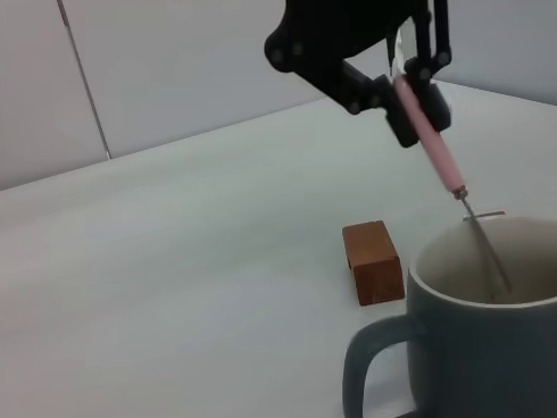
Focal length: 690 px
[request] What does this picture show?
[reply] A black robot gripper holds a pink-handled utensil with its thin metal end in a dark blue-grey mug, beside a small brown block on a white surface.
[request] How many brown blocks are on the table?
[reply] One
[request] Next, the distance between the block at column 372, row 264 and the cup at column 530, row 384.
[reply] 16.2 centimetres
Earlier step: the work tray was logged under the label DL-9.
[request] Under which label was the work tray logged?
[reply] The work tray was logged under the label DL-9.
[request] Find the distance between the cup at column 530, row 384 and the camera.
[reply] 26.3 centimetres
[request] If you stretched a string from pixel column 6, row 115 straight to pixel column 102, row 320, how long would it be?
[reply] 39.4 centimetres
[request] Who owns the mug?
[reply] Can't tell from the photo
